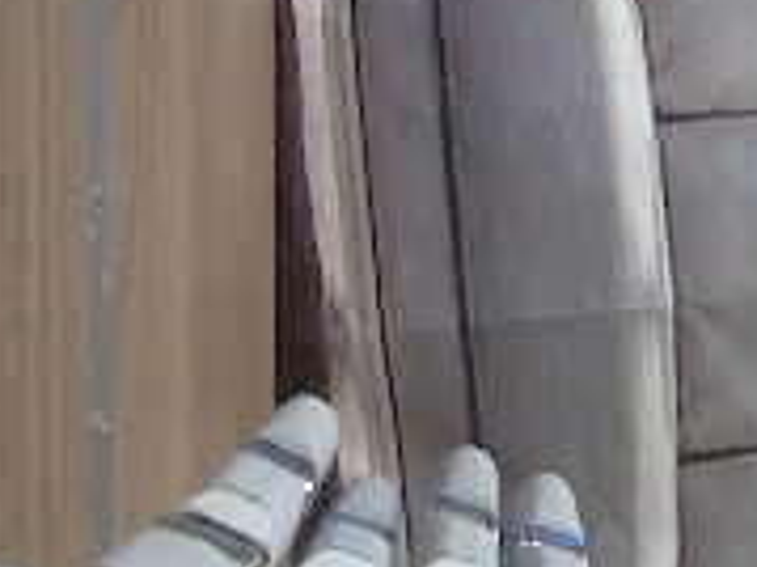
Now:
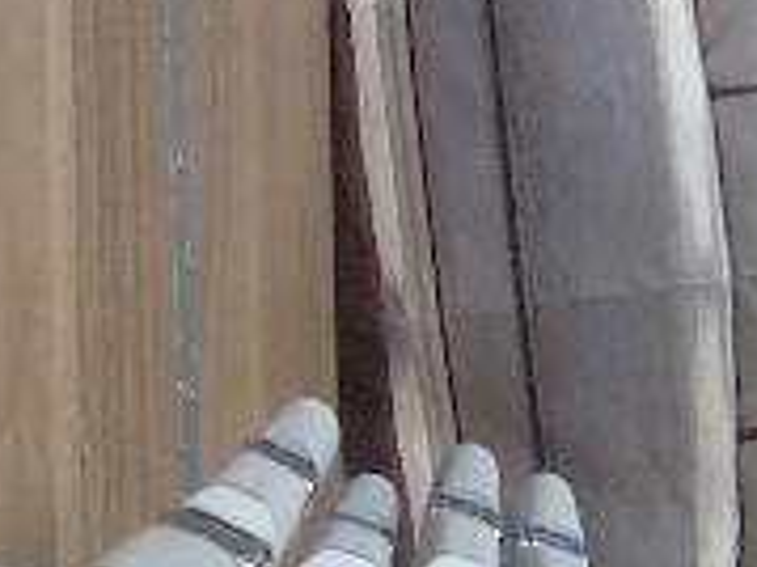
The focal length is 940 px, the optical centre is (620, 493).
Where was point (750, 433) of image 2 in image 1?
[691, 457]
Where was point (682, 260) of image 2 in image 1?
[627, 283]
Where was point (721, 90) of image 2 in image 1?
[667, 116]
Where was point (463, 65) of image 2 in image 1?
[408, 81]
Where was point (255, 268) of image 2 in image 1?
[182, 290]
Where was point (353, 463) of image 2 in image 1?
hidden
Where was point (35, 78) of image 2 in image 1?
out of view
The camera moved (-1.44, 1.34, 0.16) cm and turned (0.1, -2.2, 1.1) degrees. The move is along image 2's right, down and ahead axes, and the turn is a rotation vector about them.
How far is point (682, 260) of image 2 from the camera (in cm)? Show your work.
Same point in image 1: (627, 283)
Lens distortion: small, but non-square pixels can throw off triangulation
Estimated depth ≈ 54.8 cm
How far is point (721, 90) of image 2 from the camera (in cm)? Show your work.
Same point in image 1: (667, 116)
Lens distortion: small, but non-square pixels can throw off triangulation
Estimated depth ≈ 55.1 cm
